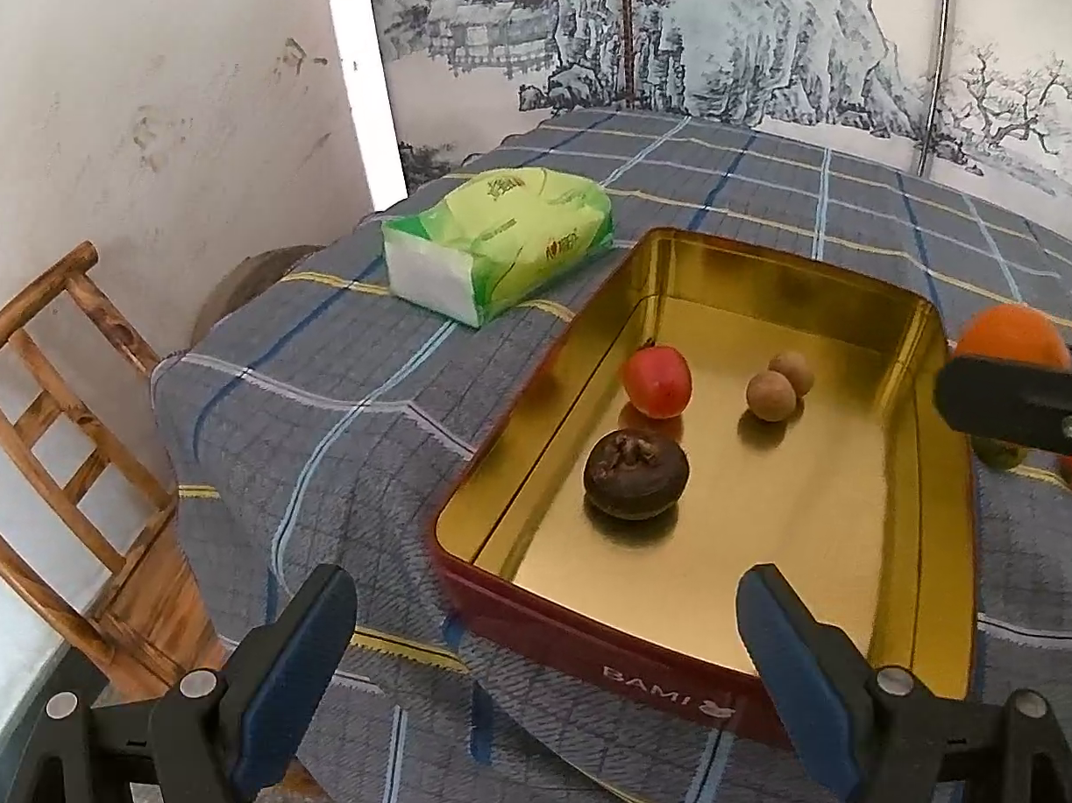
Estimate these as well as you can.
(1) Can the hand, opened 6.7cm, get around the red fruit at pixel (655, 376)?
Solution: Yes
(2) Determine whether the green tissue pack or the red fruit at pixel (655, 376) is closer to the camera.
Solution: red fruit
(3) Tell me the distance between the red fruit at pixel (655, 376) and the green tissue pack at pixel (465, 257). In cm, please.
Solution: 12.7
